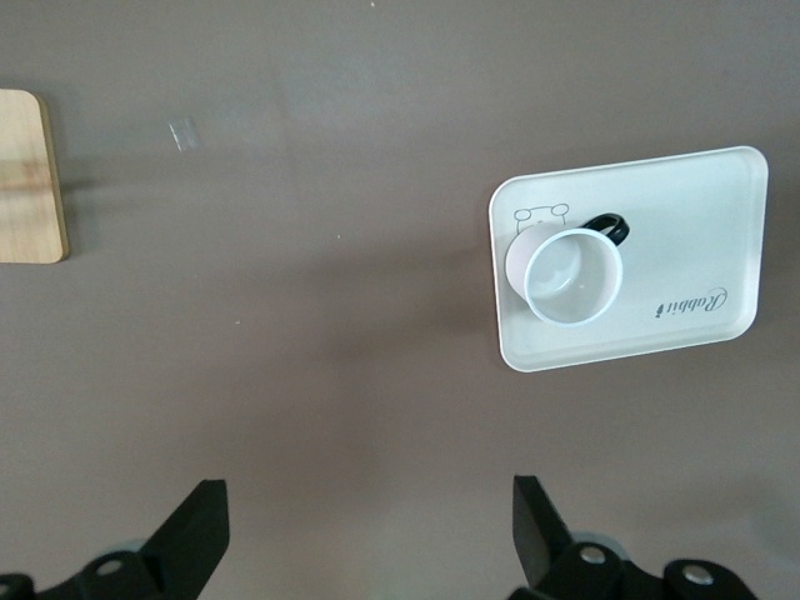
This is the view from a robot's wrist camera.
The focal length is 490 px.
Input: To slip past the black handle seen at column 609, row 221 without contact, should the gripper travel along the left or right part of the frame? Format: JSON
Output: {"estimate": "left"}
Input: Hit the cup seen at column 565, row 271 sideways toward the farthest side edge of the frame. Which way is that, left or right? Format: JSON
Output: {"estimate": "left"}
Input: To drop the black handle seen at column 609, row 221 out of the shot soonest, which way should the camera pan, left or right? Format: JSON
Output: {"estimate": "left"}
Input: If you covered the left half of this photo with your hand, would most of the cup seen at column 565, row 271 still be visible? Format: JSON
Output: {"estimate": "yes"}
